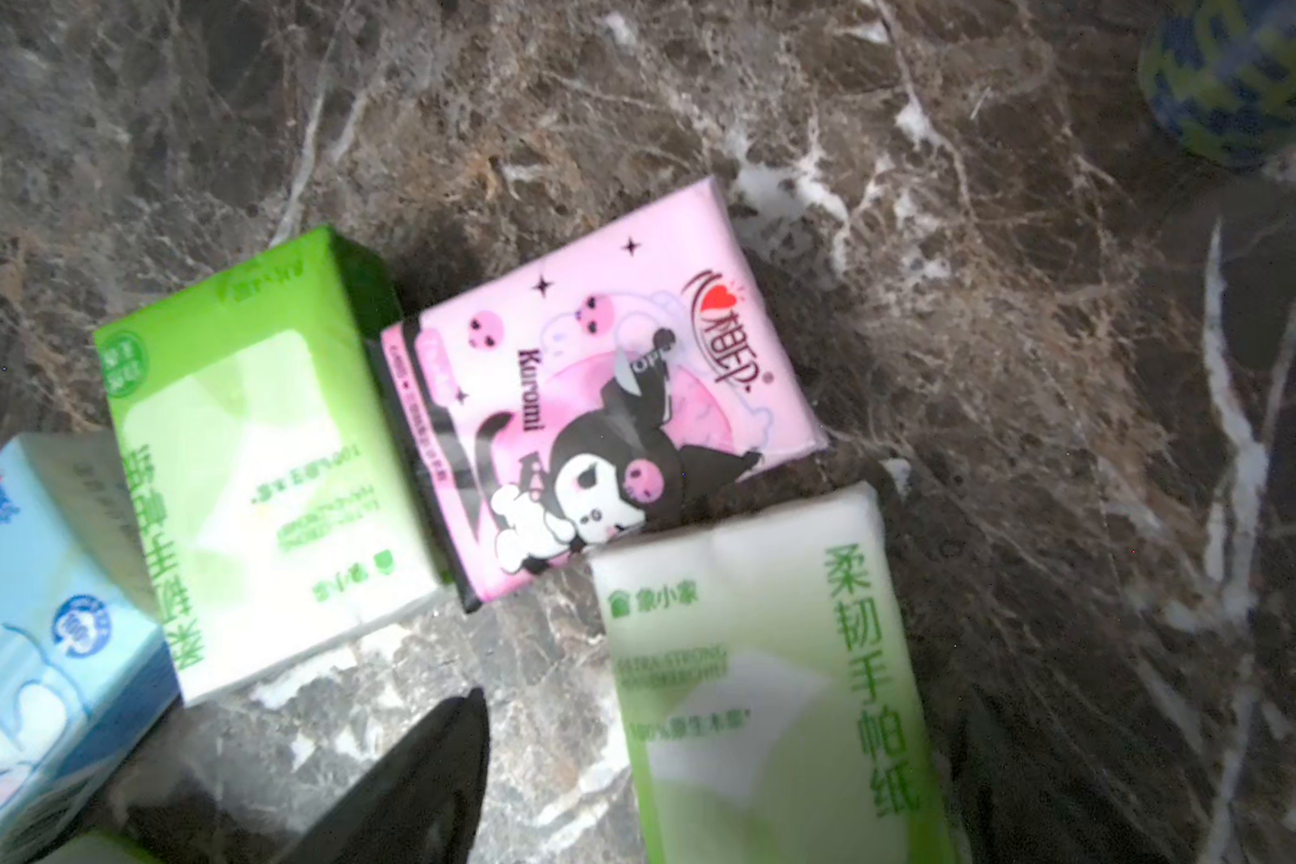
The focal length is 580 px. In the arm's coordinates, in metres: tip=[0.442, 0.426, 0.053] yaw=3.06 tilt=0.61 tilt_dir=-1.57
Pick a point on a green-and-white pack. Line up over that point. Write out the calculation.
Green-and-white pack: at (771, 709)
Where the gripper would land: (718, 713)
Offset right in the picture ≈ 0.009 m
Offset up in the picture ≈ 0.001 m
Picture right, in the arm's axes = (cos(yaw), sin(yaw)) = (cos(3.06), sin(3.06)) = (-0.997, 0.082)
Picture up, in the arm's axes = (-sin(yaw), cos(yaw)) = (-0.082, -0.997)
Move = offset right × picture right + offset up × picture up = 0.009 × (-0.997, 0.082) + 0.001 × (-0.082, -0.997) = (-0.009, 0.000) m
Target = tip + move = (0.442, 0.426) + (-0.009, 0.000) = (0.433, 0.426) m
Length of the move = √((-0.009)² + 0.000²) = 0.009 m
Lined up to begin with (within 0.02 m)? 0.009 < 0.02, so yes
